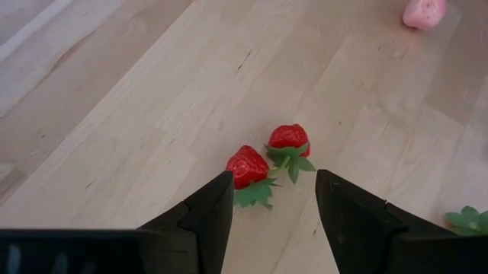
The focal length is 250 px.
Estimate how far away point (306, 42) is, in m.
0.23
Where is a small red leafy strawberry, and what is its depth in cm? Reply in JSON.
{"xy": [288, 144], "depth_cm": 17.9}
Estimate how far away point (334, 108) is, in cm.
21.9
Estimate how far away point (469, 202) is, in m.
0.21
